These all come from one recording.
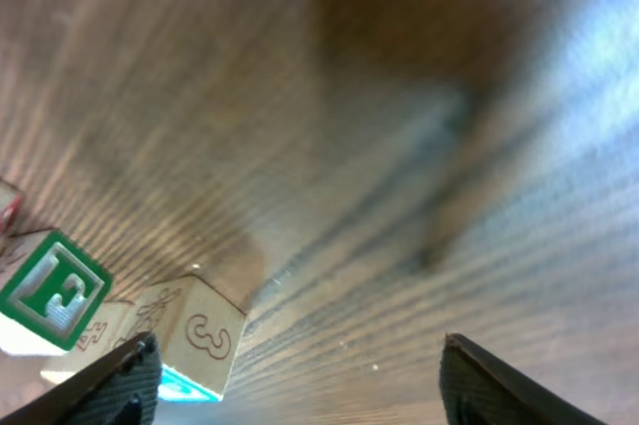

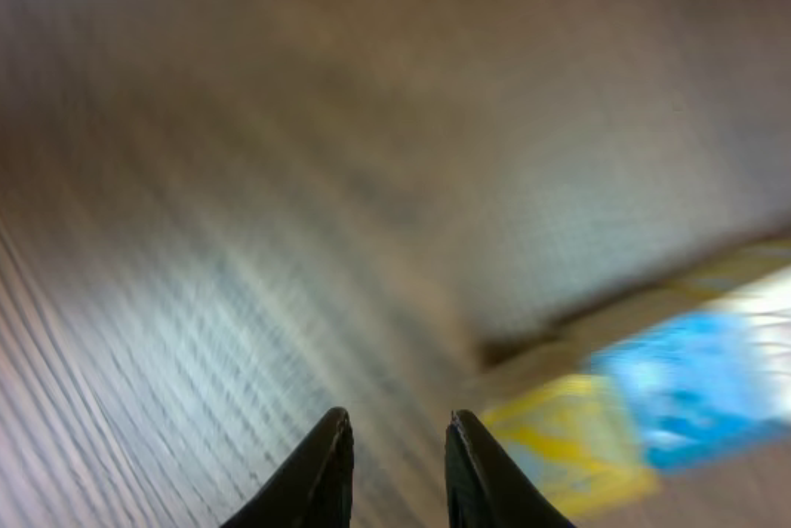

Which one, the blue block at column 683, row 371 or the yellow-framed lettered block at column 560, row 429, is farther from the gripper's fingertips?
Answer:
blue block
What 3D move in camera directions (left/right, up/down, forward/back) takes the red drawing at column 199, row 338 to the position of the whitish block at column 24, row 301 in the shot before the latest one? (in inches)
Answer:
left by 1.9 / up by 0.6 / back by 0.5
